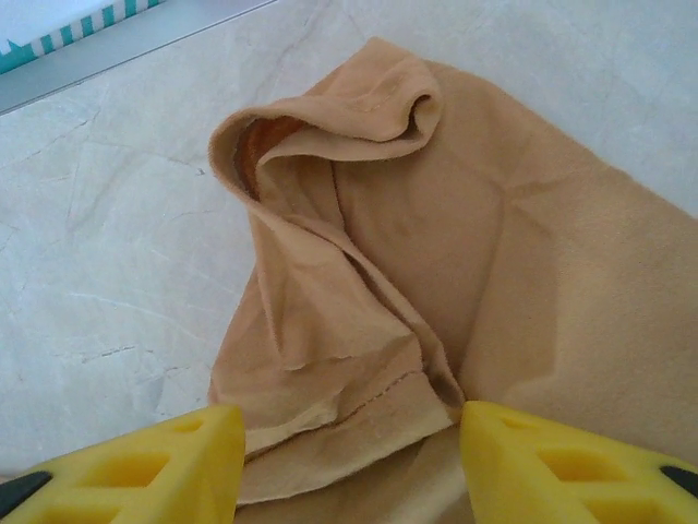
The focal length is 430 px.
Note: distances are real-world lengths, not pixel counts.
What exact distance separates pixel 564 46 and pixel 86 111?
16.5 centimetres

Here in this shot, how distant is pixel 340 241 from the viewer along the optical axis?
10.4 cm

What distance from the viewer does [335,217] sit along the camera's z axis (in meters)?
0.113

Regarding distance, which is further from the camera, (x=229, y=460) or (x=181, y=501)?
(x=229, y=460)

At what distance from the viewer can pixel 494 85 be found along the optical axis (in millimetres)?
107

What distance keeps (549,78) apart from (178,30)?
0.132 meters

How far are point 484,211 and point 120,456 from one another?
0.090 m

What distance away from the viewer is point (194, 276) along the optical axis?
137 mm

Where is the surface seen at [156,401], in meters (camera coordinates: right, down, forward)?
(-0.060, 0.044, 0.137)

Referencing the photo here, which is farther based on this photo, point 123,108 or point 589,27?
point 123,108

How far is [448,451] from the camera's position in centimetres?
9.6

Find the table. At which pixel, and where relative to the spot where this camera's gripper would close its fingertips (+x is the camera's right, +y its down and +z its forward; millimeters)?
(99, 251), offset (-89, -39, 60)

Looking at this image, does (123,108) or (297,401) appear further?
(123,108)

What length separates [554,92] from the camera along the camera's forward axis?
0.107 m

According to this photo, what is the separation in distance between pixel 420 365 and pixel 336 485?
0.038m

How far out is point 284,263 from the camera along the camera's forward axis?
10.7 centimetres

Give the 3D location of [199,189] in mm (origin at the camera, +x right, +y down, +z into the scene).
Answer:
(-48, -24, 141)

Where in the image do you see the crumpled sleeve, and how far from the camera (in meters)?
[328,251], 0.102 meters

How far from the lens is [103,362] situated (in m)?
0.146
